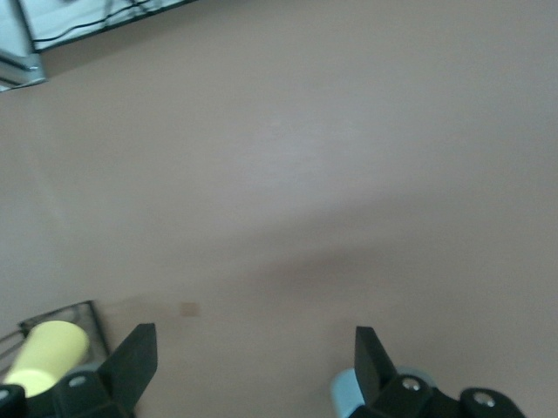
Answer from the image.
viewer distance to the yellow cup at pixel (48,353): 17.5 in
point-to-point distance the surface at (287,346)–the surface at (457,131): 16.6 in
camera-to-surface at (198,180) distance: 20.9 in
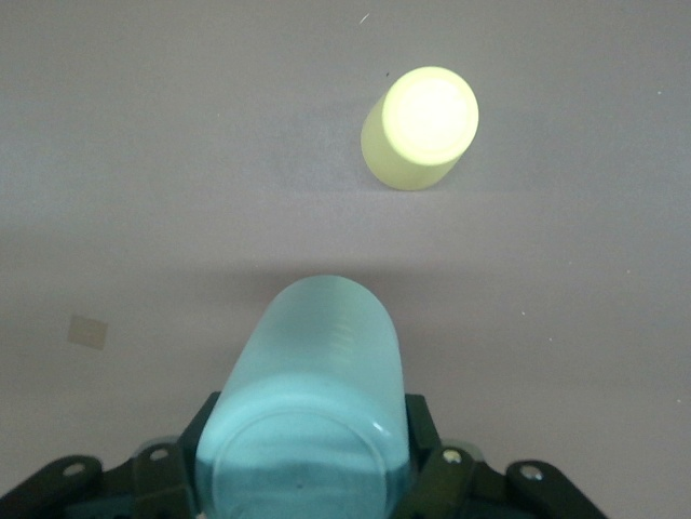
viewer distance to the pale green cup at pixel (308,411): 4.3 in
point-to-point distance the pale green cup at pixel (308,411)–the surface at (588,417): 13.0 in
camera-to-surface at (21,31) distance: 12.2 in
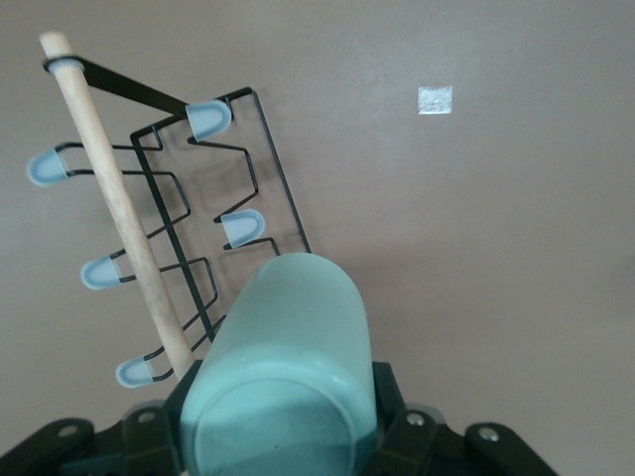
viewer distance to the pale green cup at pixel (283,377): 4.1 in
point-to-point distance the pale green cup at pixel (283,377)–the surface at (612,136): 15.1 in
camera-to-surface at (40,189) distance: 16.0 in
